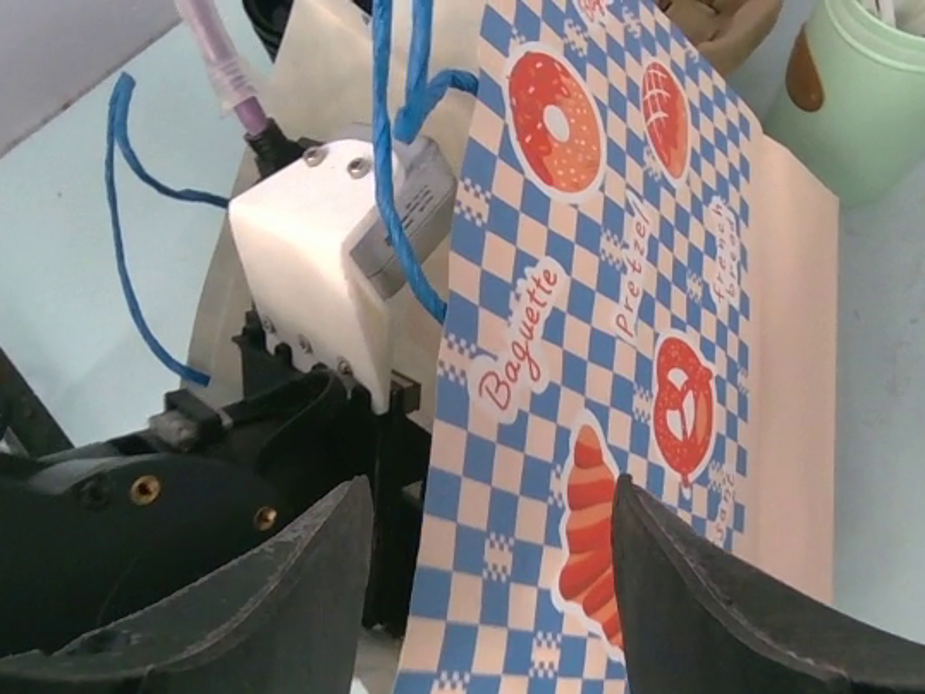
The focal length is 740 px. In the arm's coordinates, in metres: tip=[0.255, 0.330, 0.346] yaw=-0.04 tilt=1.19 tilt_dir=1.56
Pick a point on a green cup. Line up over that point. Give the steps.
Green cup: at (877, 81)
Where the gripper would land: (535, 594)
Error right in the image ~ 0.203 m
Error up in the image ~ 0.273 m
Image right, in the arm's axes = (cos(yaw), sin(yaw)) = (cos(-0.04), sin(-0.04)) = (0.999, -0.040)
Image up, in the arm's axes = (-sin(yaw), cos(yaw)) = (0.040, 0.999)
Move = error right * image right + error up * image up = 0.203 * (0.999, -0.040) + 0.273 * (0.040, 0.999) = (0.214, 0.265) m
Target = tip + move = (0.255, 0.330) + (0.214, 0.265) = (0.469, 0.595) m
Length of the move = sqrt(0.214**2 + 0.265**2) = 0.341 m
Lined up before moving (within 0.02 m)? 0.341 >= 0.02, so no
